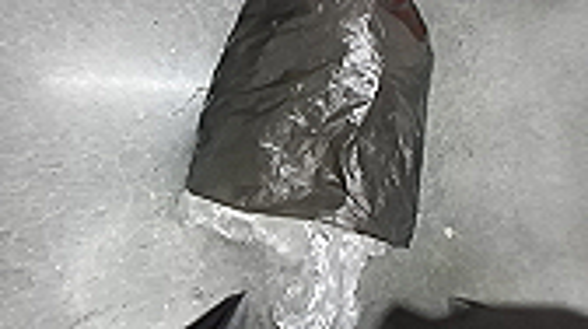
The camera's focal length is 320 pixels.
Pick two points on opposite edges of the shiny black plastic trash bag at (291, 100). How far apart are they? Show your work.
Actual size ≈ 25.0 cm
Opposite edges: (210, 84), (423, 127)
Size in the image = √((423 - 210)² + (127 - 84)²) = 217 px
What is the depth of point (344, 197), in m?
0.301
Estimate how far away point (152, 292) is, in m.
0.440
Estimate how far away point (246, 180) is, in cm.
32.3
